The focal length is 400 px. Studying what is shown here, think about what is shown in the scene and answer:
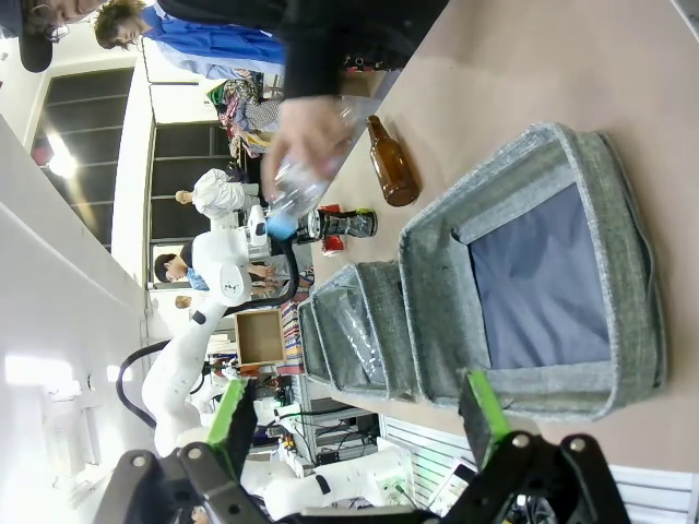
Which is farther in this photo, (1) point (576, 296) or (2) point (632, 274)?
(1) point (576, 296)

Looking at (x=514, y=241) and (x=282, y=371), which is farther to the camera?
(x=282, y=371)

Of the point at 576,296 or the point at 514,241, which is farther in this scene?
the point at 514,241

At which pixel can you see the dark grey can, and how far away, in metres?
[347,224], 0.764 metres

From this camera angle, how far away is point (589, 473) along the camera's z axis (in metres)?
0.08

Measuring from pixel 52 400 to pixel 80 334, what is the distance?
33.74 inches

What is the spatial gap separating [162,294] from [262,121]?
158.38 inches

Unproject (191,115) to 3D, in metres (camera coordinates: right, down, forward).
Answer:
(-2.299, -2.244, 5.145)

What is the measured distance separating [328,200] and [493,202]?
707mm

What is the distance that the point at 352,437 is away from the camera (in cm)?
258.1

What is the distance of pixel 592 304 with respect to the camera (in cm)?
30.6

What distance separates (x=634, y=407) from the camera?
0.862 feet

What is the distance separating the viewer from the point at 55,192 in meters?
2.49

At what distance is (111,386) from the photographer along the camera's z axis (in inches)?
137.91

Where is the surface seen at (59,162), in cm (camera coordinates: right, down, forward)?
(-230.8, -85.1, 246.0)

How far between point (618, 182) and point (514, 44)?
0.22 metres

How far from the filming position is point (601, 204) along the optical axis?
0.23 meters

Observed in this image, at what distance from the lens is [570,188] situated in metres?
0.32
